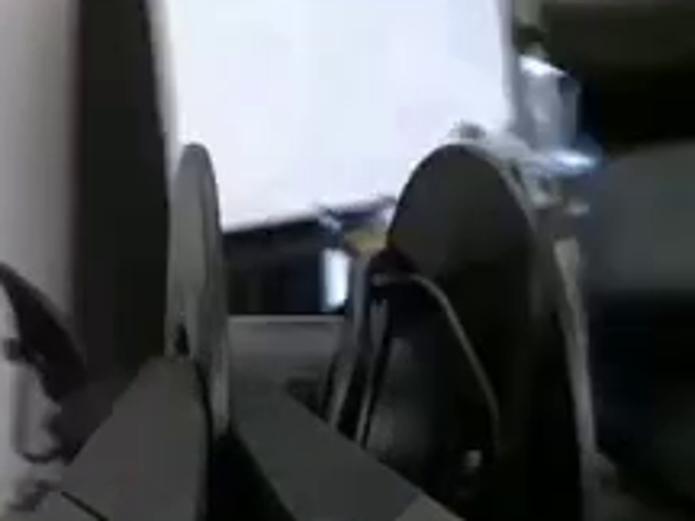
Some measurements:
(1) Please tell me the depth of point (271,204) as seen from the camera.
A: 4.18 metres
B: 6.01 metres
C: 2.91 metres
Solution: C: 2.91 metres
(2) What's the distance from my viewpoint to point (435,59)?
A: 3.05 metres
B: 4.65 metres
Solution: A: 3.05 metres
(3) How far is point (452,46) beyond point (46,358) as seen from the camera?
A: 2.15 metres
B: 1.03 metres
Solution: B: 1.03 metres
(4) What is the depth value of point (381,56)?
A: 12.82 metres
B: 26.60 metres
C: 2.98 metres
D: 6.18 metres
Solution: C: 2.98 metres
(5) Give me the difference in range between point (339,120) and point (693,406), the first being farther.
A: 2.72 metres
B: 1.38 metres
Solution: A: 2.72 metres
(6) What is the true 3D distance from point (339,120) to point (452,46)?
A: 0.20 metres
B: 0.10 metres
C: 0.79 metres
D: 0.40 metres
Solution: D: 0.40 metres
